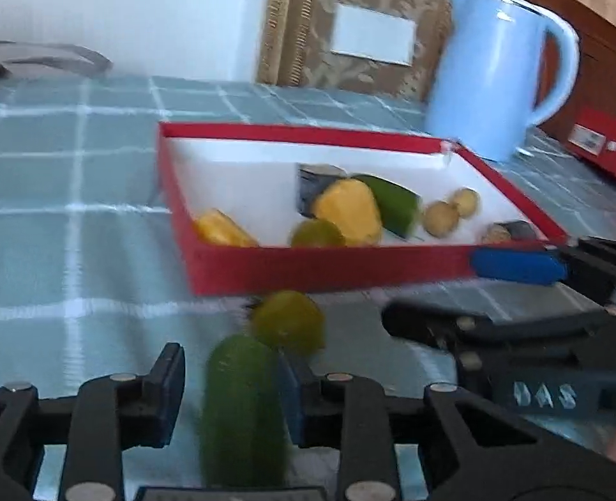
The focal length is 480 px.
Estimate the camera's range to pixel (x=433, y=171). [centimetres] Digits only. 50.4
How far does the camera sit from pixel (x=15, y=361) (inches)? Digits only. 7.3
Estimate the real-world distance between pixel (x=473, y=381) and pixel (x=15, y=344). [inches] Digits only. 7.8
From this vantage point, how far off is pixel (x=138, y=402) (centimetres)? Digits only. 9.8
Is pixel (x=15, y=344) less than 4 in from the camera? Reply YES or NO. NO
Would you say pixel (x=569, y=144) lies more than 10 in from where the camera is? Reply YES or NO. YES
